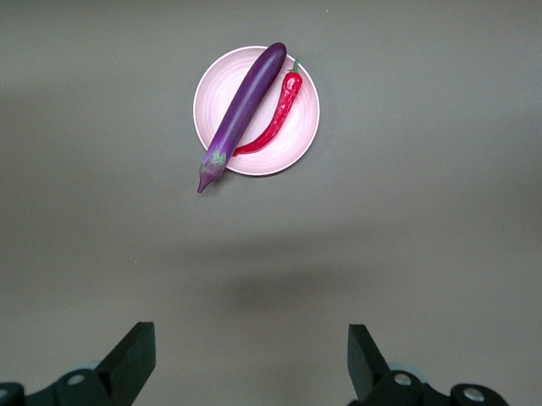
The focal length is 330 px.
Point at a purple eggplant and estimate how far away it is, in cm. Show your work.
Location: (264, 71)
Opposite edges: (198, 187), (280, 42)
Size in the image = sqrt((280 - 198)^2 + (187 - 42)^2) = 167 px
Real size: about 24.5 cm
Depth = focal length * real size / size in the image = 330 * 24.5 / 167 = 48.4 cm
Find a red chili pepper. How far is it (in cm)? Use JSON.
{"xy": [292, 80], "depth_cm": 49.3}
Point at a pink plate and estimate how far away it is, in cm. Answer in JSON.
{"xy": [221, 80], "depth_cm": 51.8}
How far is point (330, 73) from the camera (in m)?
0.527
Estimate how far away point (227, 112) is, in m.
0.485
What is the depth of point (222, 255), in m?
0.561
